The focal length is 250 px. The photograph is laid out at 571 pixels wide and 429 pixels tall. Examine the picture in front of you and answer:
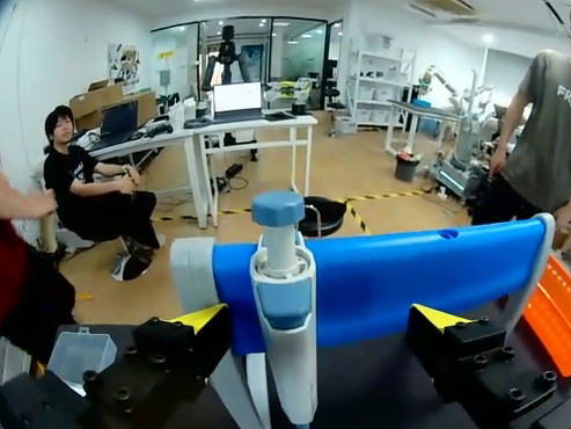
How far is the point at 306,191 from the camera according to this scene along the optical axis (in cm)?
194.7

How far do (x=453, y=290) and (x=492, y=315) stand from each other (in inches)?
14.62

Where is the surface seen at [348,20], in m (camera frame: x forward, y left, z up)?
(3.374, -1.007, 3.592)

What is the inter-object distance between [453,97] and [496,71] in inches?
150.88

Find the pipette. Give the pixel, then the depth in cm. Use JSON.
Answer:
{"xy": [283, 311], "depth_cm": 8.5}

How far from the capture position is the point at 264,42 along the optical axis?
4.470 m

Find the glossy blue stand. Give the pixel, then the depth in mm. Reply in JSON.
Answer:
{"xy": [421, 276], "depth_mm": 120}

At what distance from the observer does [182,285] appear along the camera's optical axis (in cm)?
10.8

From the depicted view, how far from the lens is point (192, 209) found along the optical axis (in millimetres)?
2032

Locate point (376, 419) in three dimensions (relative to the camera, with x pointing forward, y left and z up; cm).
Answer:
(22.1, -10.8, -26.8)

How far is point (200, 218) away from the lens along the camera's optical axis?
5.831 feet

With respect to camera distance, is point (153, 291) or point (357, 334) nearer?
point (357, 334)

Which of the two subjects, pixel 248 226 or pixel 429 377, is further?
pixel 248 226

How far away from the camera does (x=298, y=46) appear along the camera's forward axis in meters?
4.623

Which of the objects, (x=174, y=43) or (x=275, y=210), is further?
(x=174, y=43)

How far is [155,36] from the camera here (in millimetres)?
3803

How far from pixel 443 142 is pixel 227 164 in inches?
144.36

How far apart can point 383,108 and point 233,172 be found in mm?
3162

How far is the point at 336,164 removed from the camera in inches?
111.34
